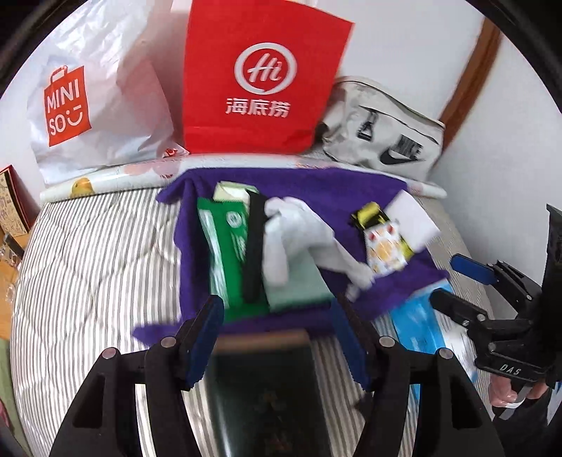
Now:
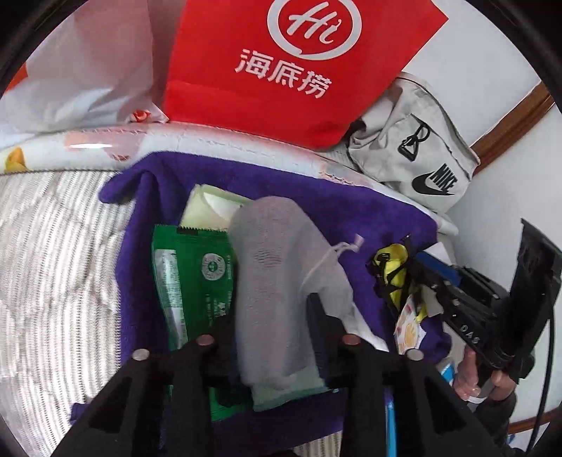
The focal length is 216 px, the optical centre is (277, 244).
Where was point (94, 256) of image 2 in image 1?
[157, 234]
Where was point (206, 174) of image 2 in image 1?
[222, 177]
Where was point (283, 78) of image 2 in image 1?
[257, 110]
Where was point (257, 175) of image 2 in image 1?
[253, 173]
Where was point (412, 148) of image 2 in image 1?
[367, 131]
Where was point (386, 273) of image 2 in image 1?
[362, 221]
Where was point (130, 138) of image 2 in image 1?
[171, 164]
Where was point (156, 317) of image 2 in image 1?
[202, 248]
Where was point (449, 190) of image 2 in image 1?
[416, 156]
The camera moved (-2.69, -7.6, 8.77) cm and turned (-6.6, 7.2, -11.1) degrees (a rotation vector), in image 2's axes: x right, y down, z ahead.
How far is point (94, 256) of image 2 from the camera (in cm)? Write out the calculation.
Same point in image 1: (157, 234)
Lens distortion: too large to triangulate
Depth by eye ≈ 11.7 cm
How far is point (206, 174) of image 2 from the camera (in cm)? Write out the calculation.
Same point in image 1: (222, 177)
Lens distortion: too large to triangulate
Depth by eye ≈ 14.8 cm
